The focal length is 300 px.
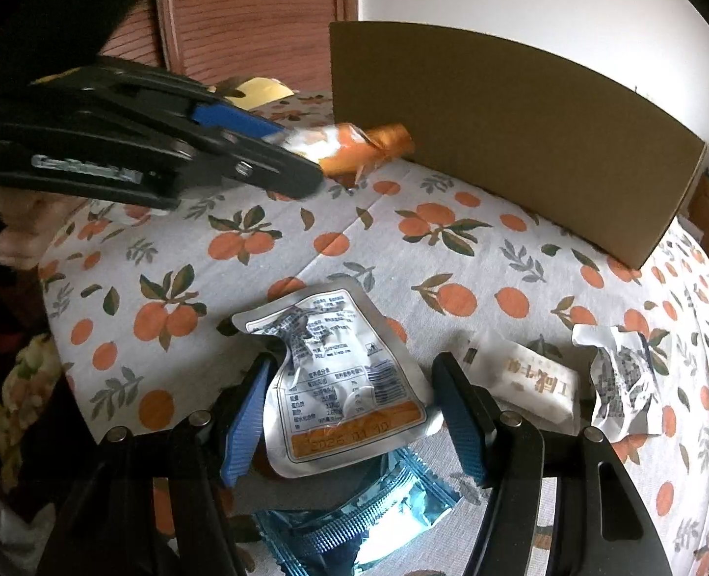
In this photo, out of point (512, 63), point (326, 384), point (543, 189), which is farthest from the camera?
point (543, 189)

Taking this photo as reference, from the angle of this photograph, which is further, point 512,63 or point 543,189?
point 543,189

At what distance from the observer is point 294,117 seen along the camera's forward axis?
1.089 feet

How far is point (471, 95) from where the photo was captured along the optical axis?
168mm

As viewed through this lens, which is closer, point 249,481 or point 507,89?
point 249,481

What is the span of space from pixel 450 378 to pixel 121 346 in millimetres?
162

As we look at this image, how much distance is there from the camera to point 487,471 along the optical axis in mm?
62

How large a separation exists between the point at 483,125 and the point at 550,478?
217 millimetres

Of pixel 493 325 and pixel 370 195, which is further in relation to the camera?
pixel 370 195

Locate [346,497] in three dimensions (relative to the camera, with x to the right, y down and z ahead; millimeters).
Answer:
(-3, 75, 90)

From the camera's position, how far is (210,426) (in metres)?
0.071

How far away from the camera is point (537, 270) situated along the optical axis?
0.162 metres

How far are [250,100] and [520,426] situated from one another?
0.664m

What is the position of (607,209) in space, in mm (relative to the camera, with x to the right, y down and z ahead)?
(180, -55, 153)

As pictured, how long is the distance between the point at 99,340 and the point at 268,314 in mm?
111

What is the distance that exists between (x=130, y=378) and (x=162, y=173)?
0.370ft

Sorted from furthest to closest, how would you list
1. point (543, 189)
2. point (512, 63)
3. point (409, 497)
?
point (543, 189)
point (512, 63)
point (409, 497)

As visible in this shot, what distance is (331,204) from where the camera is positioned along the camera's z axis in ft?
0.660

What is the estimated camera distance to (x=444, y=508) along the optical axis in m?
0.084

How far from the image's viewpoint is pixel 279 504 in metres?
0.087

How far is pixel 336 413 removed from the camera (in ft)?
0.330

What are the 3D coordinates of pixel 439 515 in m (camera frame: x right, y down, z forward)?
(0.030, 0.082, 0.082)

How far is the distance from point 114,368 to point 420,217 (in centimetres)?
20.5
